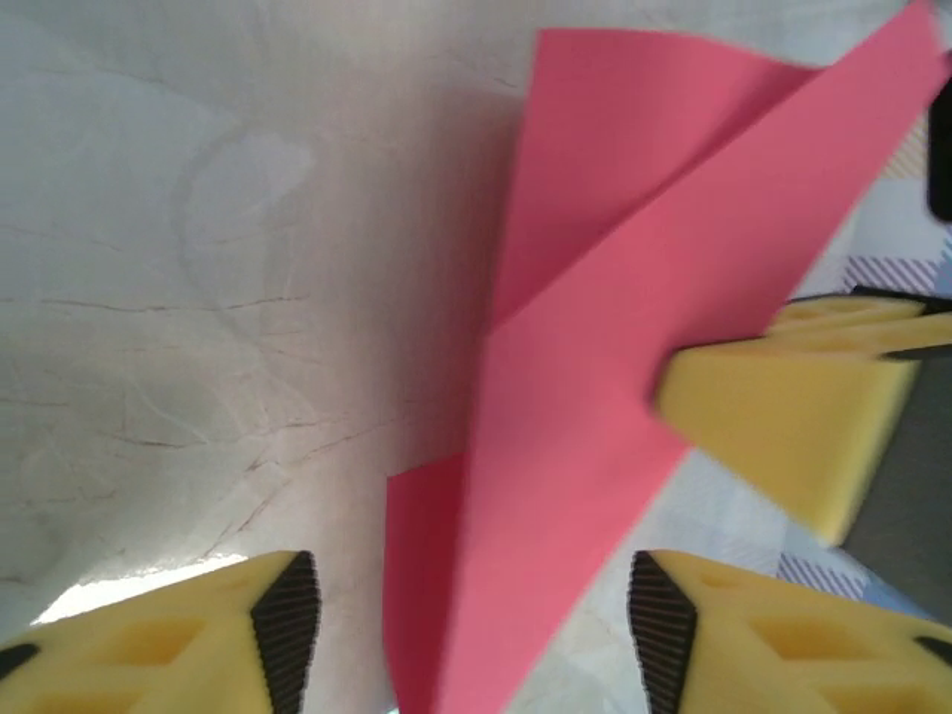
Prompt: how far is the paper at pixel (595,372) away from the gripper tips
No need to be exact.
Response: Roughly 5 centimetres

